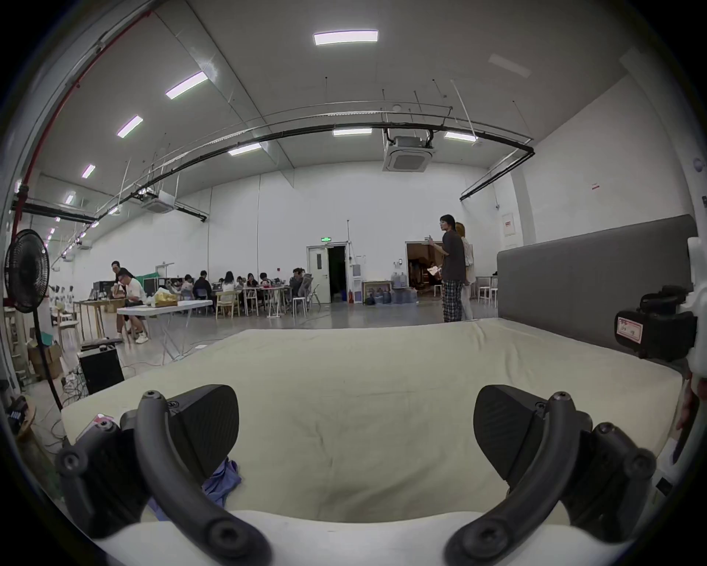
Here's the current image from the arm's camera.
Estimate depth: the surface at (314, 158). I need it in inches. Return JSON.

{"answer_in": 263.3}

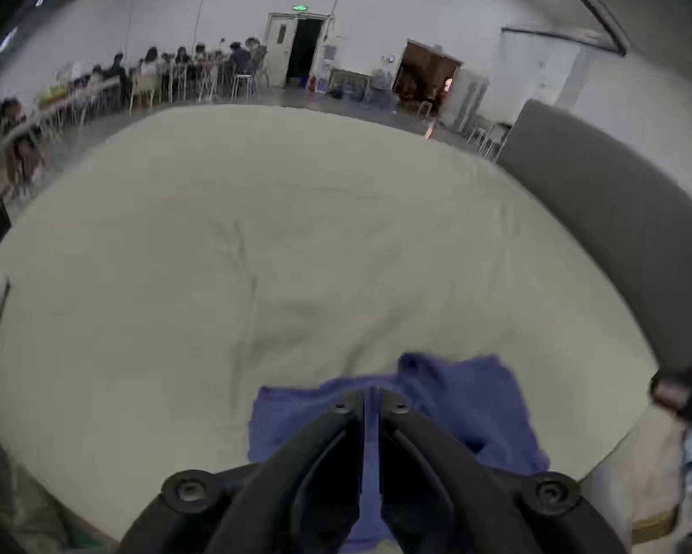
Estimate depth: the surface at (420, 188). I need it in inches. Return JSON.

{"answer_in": 23.6}

